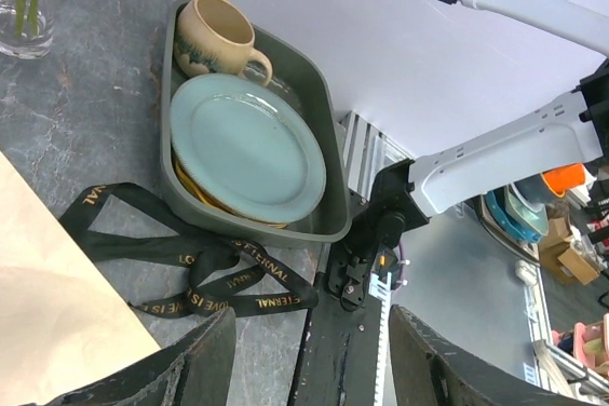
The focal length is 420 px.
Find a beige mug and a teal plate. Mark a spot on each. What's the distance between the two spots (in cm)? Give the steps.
Beige mug: pixel (215, 37), depth ~ 52.0 cm
Teal plate: pixel (243, 145), depth ~ 54.7 cm
Difference in the image plane ~ 13.1 cm
Depth difference = 54.7 - 52.0 = 2.7 cm
Distance = sqrt(difference in the image plane**2 + depth difference**2) = sqrt(13.1**2 + 2.7**2) = 13.4 cm
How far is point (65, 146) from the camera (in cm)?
44.1
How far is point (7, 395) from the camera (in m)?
0.323
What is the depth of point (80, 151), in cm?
44.8
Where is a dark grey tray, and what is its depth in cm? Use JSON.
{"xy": [299, 83], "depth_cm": 69.2}
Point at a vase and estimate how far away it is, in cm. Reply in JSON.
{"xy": [15, 27], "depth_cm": 43.8}
